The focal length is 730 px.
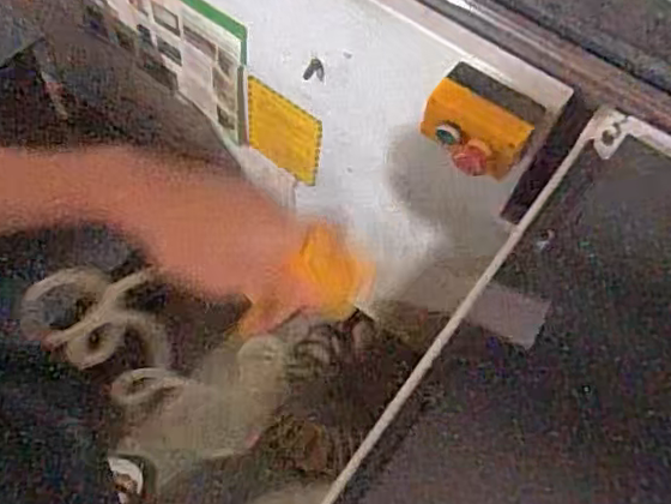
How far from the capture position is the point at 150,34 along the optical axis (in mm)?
1159

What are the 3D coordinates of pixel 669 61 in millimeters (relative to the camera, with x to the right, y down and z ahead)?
(350, -201, 781)

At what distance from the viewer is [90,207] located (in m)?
0.45

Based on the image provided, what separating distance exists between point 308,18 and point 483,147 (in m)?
0.30

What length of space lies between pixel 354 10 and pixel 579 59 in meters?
0.26

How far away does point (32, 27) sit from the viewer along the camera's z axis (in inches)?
46.83

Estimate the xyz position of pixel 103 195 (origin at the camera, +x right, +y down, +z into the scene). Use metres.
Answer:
(-0.145, -0.036, 0.449)

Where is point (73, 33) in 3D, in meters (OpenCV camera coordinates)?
(-0.482, -0.400, 1.281)

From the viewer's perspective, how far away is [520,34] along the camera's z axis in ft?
2.71

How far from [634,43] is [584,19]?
0.06 m

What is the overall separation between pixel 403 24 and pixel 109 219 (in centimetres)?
48.9

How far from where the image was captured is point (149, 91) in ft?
4.17

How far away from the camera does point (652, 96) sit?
800 mm

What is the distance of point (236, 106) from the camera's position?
1.13m

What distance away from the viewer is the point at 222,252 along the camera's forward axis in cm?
46.4

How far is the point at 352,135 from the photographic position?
1.02 metres
